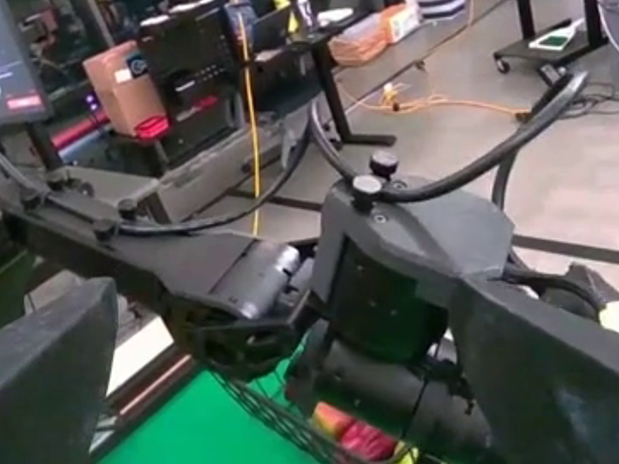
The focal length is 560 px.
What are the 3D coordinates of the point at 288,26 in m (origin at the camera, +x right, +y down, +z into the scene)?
(-0.132, -1.260, 3.363)

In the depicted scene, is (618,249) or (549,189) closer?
(618,249)

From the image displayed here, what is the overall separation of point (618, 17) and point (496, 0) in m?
2.451

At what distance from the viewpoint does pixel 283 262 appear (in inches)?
12.87

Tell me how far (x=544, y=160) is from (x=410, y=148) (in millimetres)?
825

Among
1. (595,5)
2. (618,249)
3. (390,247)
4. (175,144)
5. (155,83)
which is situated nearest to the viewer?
(390,247)

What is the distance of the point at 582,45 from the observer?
144.12 inches

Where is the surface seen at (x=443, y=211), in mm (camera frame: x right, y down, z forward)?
(59, -10, 262)

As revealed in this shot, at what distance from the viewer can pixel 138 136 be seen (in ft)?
8.460

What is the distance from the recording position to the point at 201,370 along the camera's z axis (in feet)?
2.547

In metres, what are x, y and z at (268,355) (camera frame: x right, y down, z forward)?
(-0.022, 0.063, 0.289)

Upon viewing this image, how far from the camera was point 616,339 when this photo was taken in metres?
0.083

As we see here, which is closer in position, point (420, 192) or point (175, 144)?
point (420, 192)

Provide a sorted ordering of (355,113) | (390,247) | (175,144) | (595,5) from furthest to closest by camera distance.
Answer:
(355,113), (595,5), (175,144), (390,247)

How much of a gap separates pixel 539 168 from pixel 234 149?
1.892 m

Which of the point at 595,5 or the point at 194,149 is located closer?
the point at 194,149

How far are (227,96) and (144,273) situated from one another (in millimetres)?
2605

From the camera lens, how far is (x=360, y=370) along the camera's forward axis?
277 mm

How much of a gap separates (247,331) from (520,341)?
212 mm

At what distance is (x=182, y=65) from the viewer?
2547 mm

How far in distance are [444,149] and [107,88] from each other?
1.911 metres

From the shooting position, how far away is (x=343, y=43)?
5.110 m

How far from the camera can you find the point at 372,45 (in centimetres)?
514.6
